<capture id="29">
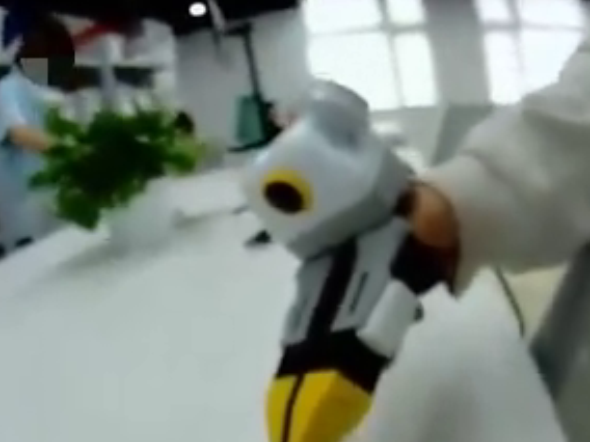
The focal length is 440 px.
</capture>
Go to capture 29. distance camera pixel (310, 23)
486.3 centimetres.
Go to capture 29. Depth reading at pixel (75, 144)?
77.9 centimetres.
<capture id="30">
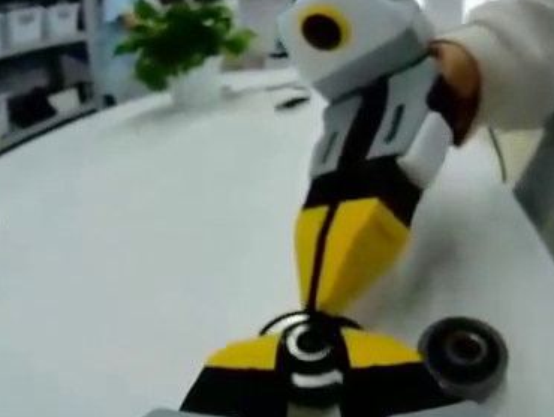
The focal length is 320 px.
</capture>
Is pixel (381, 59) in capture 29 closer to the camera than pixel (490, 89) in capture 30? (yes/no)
No.
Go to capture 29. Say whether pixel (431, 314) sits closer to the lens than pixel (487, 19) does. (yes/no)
Yes.
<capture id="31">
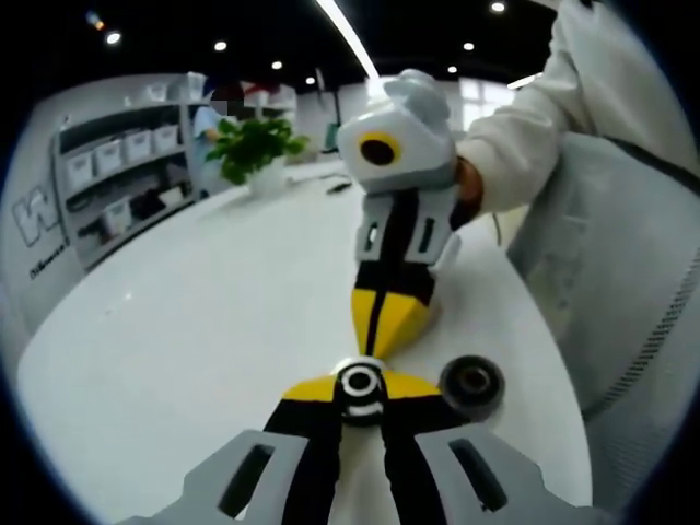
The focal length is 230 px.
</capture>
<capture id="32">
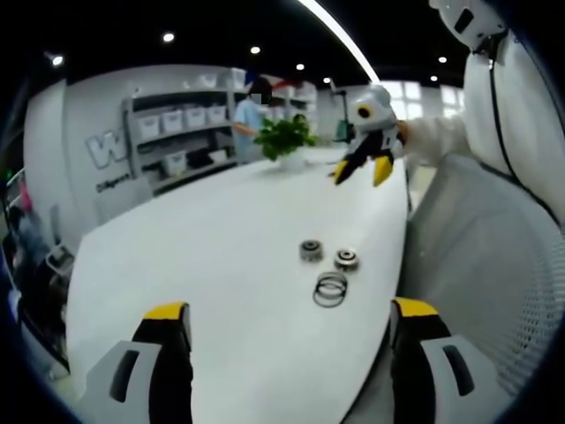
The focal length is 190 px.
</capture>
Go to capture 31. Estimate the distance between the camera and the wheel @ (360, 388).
11.7 centimetres.
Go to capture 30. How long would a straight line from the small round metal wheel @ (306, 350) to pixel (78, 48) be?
315.6 centimetres.
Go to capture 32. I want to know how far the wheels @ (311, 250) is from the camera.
30.7 centimetres.
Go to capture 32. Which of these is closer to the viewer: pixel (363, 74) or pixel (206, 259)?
Pixel (206, 259).
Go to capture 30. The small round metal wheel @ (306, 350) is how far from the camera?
12.2 centimetres.
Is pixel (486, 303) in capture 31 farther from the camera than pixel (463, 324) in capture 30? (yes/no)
Yes.
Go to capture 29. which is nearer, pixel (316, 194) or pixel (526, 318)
Pixel (316, 194).
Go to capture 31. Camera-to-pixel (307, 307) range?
21.2 centimetres.
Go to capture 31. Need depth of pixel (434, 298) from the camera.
20.6 centimetres.
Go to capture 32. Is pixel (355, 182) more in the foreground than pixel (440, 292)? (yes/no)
No.
